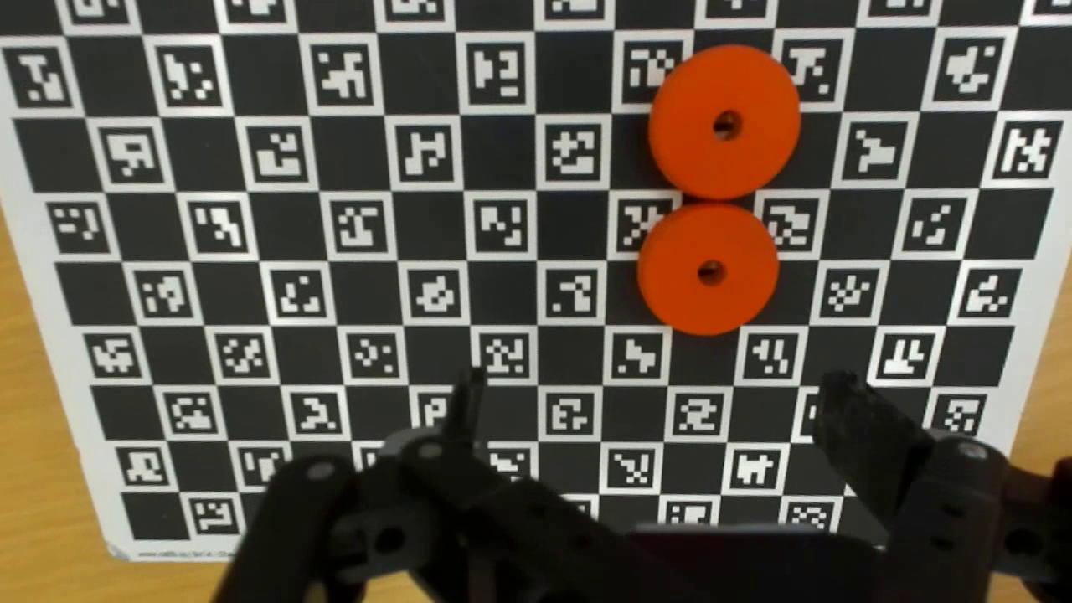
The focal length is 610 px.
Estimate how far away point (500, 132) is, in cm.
16.4
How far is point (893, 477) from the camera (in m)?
0.127
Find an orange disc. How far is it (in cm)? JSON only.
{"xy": [724, 126], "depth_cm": 16.1}
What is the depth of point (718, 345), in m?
0.183
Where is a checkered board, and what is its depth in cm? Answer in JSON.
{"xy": [337, 193], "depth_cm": 17.0}
